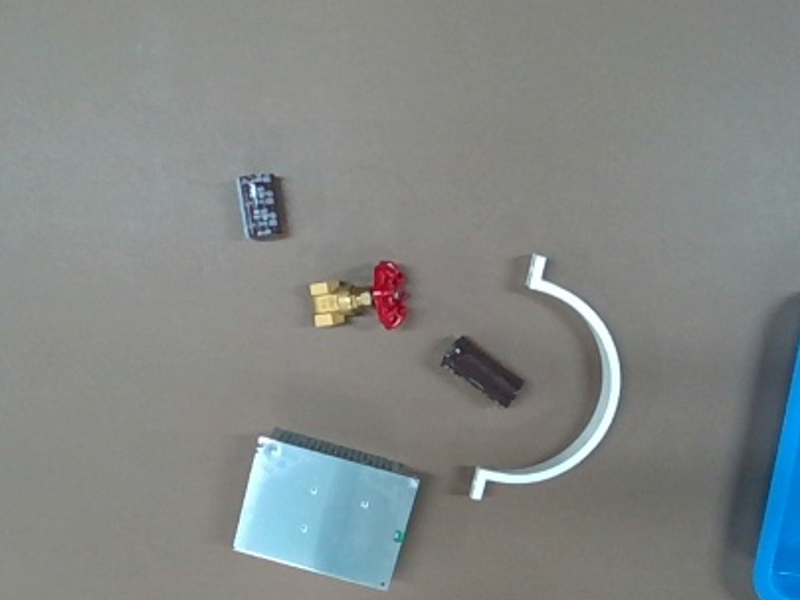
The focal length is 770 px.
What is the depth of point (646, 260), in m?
0.60
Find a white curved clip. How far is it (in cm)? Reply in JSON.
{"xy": [559, 464], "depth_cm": 60.7}
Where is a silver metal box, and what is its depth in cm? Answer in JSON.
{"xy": [325, 511], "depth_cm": 60.8}
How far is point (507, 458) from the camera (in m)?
0.63
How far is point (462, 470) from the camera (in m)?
0.63
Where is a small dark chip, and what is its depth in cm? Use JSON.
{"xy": [470, 363], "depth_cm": 59.2}
